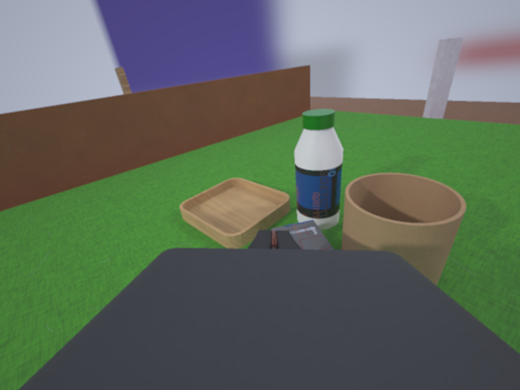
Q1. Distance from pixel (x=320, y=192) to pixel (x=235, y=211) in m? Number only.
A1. 0.12

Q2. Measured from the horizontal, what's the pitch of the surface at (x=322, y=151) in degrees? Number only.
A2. 65

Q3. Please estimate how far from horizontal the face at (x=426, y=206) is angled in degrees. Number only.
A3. 90

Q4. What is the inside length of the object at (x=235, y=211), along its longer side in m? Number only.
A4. 0.11

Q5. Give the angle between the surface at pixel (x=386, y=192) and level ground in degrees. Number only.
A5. 90

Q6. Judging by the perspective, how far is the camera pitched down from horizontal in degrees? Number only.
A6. 29

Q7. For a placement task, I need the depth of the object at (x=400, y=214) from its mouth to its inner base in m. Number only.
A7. 0.07

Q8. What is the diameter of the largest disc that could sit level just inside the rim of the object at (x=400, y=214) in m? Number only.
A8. 0.07

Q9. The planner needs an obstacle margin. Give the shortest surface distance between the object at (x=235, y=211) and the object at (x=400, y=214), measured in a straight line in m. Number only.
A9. 0.08

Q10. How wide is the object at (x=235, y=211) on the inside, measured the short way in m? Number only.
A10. 0.10

